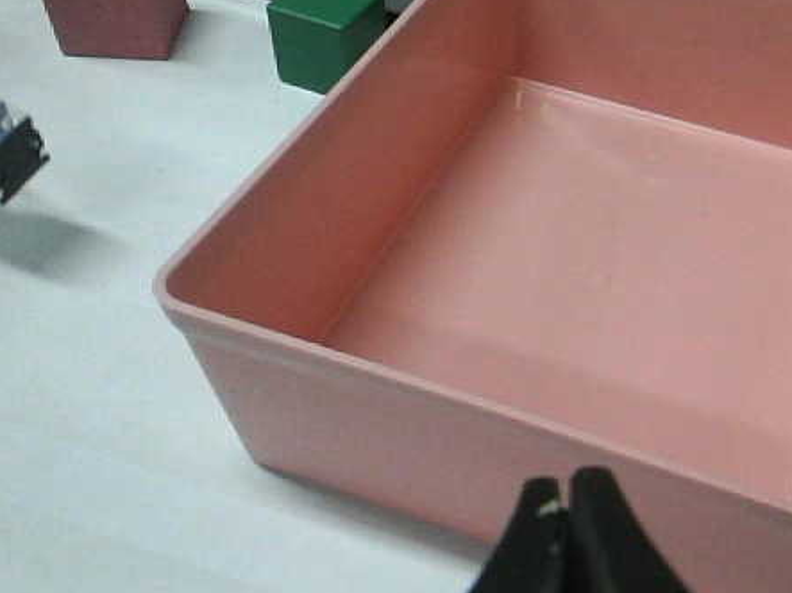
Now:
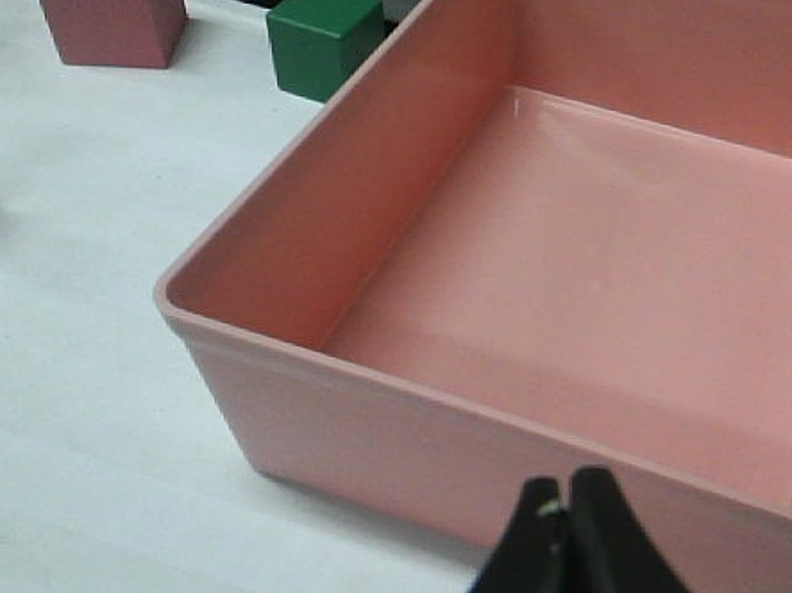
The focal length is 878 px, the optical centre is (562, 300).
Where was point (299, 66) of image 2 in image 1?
[300, 58]
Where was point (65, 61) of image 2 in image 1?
[65, 52]
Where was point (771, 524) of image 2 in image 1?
[774, 519]
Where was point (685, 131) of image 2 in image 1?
[688, 123]
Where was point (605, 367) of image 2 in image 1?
[607, 360]
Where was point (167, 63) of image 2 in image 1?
[167, 54]
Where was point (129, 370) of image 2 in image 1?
[129, 363]
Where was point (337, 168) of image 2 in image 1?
[337, 160]
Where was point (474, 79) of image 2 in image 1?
[476, 71]
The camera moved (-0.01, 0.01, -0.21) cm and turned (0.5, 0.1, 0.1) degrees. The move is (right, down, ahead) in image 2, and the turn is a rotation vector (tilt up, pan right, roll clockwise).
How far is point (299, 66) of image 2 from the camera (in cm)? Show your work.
In image 1: (300, 58)
Lens distortion: small
Without the rotation = (300, 58) rotated by (-0.5, -0.1, -0.1) degrees = (299, 67)
Parallax in y = 67 - 66 = 1 px, too small to triangulate
Depth by eye: about 51.4 cm
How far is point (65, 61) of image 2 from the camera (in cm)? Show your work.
In image 1: (65, 52)
Lens distortion: small
Without the rotation = (65, 52) rotated by (-0.5, -0.1, -0.1) degrees = (64, 61)
Parallax in x = 64 - 65 = -1 px, too small to triangulate
Depth by eye: about 52.5 cm
